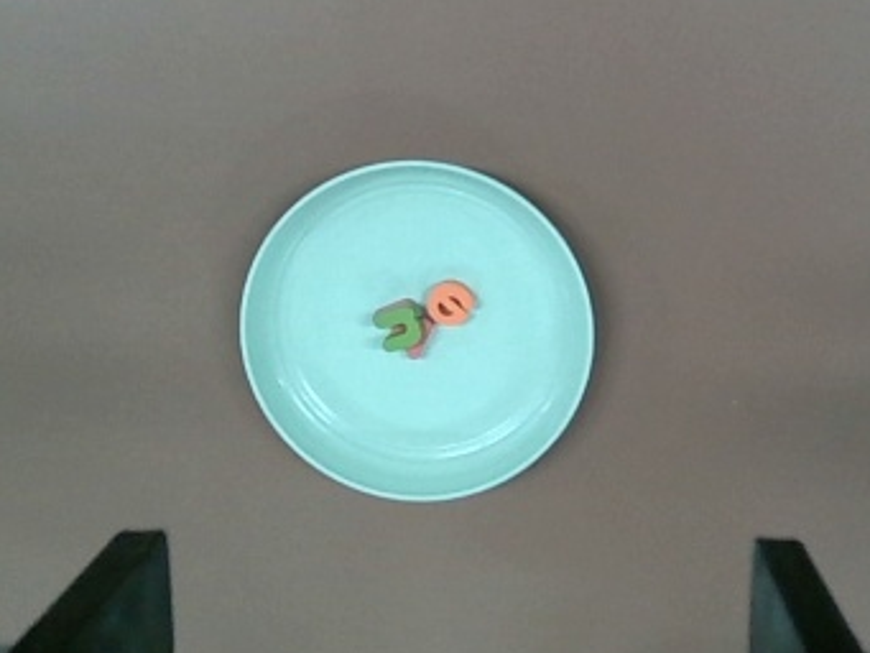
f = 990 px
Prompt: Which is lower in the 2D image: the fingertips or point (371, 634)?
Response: point (371, 634)

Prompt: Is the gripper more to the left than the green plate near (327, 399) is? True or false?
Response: false

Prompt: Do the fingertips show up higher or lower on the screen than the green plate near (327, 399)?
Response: lower

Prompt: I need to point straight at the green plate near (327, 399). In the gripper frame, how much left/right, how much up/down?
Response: left by 10.7 centimetres, down by 10.5 centimetres

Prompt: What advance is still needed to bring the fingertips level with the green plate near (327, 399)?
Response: 41.0 centimetres

